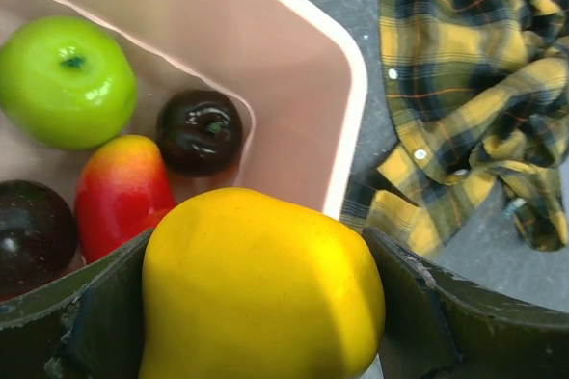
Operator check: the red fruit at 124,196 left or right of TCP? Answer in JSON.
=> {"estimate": "left"}
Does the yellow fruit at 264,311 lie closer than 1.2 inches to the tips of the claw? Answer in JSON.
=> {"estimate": false}
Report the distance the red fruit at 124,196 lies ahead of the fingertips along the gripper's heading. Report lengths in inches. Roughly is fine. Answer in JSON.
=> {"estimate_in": 2}
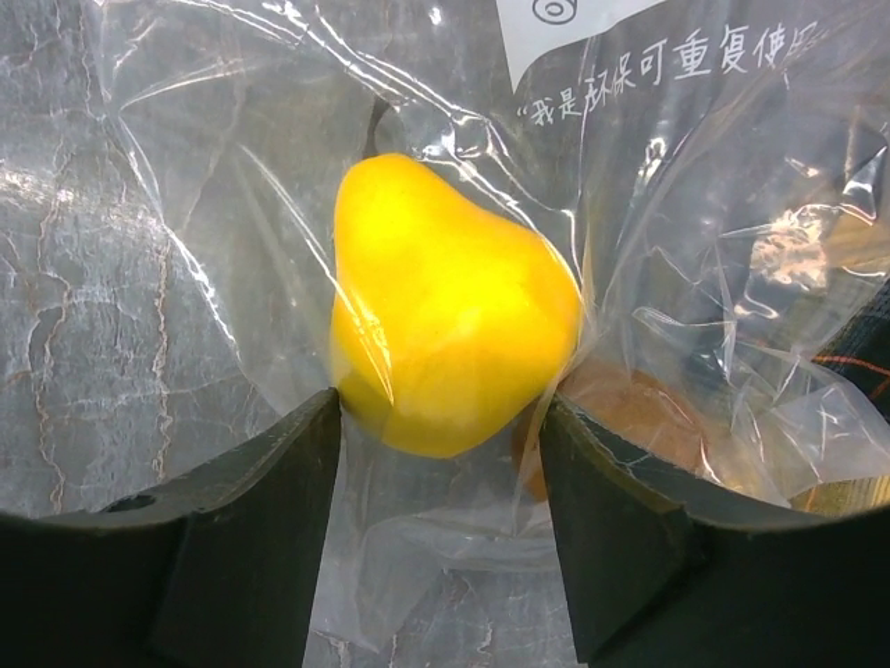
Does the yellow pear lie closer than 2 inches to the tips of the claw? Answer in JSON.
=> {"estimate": true}
